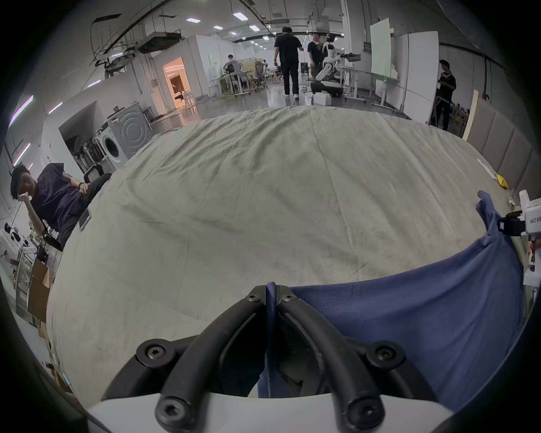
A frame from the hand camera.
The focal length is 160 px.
The real-world distance between pixel [349, 160] and pixel [182, 130] is approximately 0.70 m.
distance from pixel [153, 260] to pixel [290, 238] is roughly 0.20 m
Comparing pixel [153, 260] and pixel [182, 130], the smaller distance from the camera belongs to pixel [153, 260].
Along the camera's viewing axis, pixel [399, 238] is 0.16 m out.
distance from pixel [222, 103] to pixel [399, 238] is roughly 4.81 m
The distance from the camera to pixel [347, 173] is 0.25 m.
Pixel [349, 160] appears at a camera distance of 0.27 m.
For pixel [290, 238] versus pixel [222, 103], closer to the camera is pixel [290, 238].
